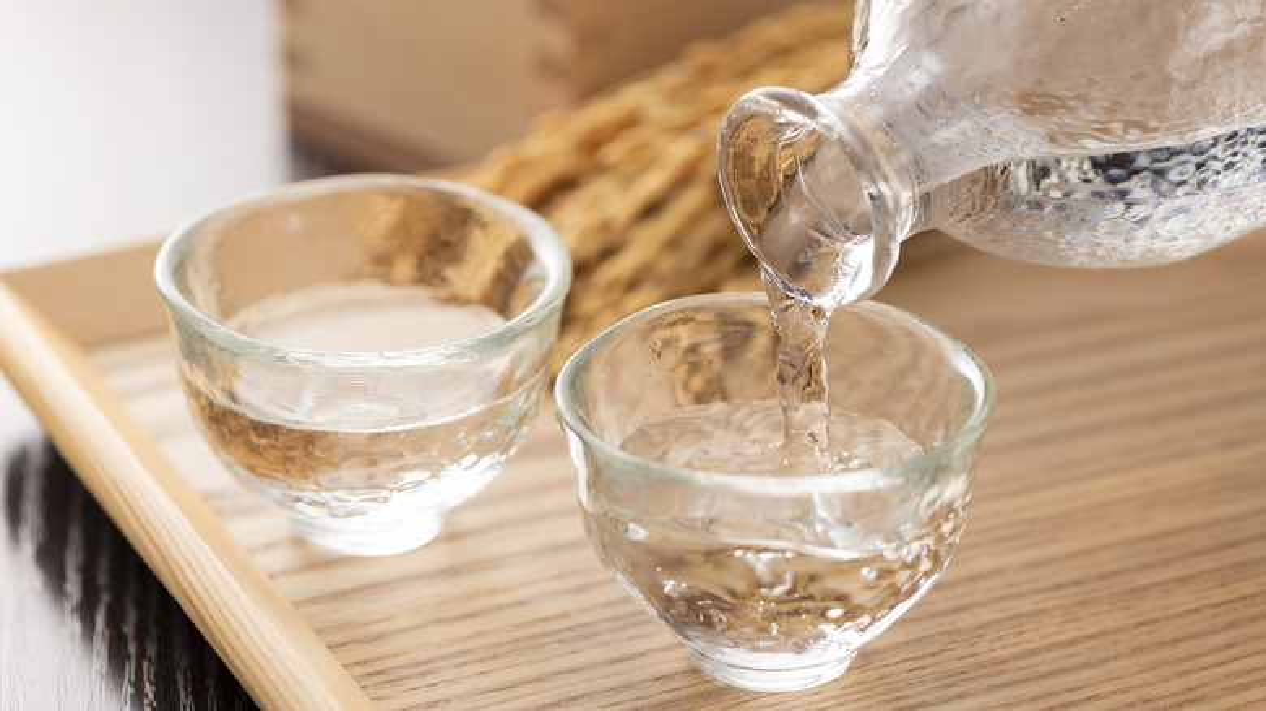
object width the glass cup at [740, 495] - 2 inches
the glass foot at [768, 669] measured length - 1 inch
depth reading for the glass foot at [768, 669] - 15 inches
